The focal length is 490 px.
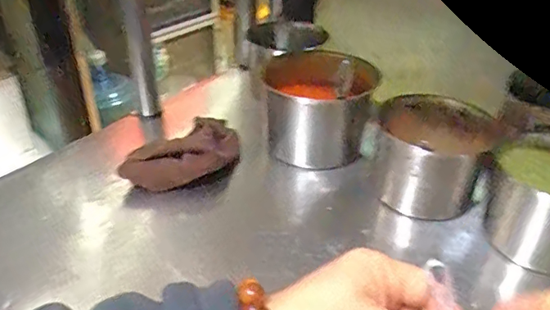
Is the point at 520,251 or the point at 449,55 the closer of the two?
the point at 520,251

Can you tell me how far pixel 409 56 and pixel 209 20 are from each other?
1548 millimetres

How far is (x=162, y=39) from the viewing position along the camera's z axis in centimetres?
201.9

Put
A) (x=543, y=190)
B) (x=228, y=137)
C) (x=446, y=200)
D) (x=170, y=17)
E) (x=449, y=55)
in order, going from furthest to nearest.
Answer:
(x=170, y=17), (x=449, y=55), (x=228, y=137), (x=446, y=200), (x=543, y=190)

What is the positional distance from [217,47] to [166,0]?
377mm

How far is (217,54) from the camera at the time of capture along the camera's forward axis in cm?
226.9

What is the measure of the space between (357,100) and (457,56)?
314 mm

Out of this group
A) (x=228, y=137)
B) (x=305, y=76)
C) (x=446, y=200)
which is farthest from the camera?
(x=305, y=76)

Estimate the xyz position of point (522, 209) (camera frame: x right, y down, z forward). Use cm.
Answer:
(25.8, 5.7, 50.7)

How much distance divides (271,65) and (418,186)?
0.967ft

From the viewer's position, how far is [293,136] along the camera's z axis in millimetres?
661

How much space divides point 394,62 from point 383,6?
0.090 m

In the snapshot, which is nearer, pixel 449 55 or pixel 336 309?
pixel 336 309

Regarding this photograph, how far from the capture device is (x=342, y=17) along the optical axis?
78.1 centimetres

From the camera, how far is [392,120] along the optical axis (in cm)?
58.1

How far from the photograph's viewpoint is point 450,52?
81.3 centimetres

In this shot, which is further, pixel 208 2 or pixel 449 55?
pixel 208 2

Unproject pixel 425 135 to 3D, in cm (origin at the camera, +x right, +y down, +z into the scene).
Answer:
(18.4, -2.4, 59.8)

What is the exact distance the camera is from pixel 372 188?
24.30 inches

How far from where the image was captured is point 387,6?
774 mm

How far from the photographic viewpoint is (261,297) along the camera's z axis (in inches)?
11.39

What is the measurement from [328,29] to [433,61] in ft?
0.597

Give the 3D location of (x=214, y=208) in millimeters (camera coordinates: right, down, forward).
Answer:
(-77, 67, 613)
